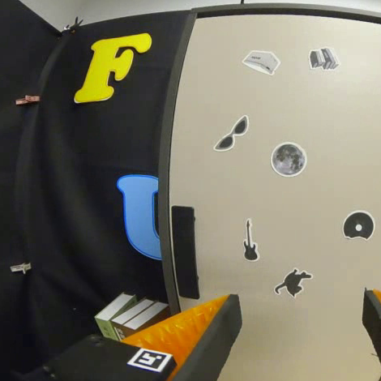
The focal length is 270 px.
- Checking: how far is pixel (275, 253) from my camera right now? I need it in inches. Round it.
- 12 inches
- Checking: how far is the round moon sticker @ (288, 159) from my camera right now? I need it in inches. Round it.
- 12 inches
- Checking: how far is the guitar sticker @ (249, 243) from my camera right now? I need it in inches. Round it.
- 13 inches
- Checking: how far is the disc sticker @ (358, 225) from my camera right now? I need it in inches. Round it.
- 11 inches
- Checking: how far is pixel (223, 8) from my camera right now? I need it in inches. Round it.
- 13 inches
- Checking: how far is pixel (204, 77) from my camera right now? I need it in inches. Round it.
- 13 inches
